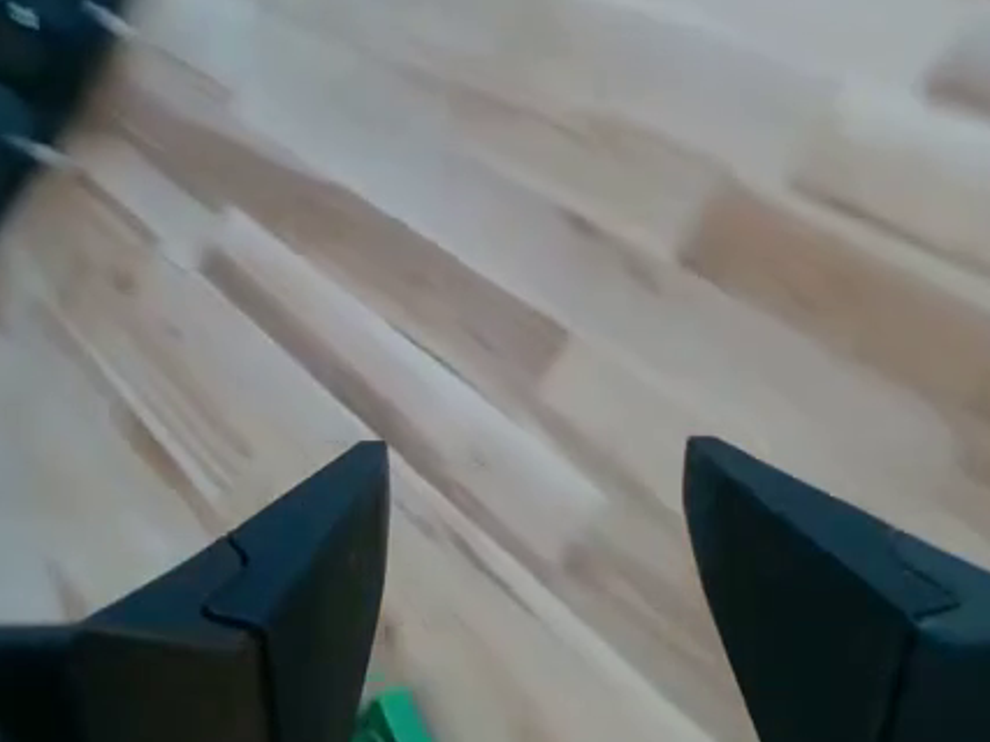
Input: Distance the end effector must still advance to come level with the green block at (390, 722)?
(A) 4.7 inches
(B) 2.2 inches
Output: A
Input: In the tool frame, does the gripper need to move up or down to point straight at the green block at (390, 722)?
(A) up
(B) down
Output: B
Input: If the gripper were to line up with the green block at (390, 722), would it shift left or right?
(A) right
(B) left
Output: B
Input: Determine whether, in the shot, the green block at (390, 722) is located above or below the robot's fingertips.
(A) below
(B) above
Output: A
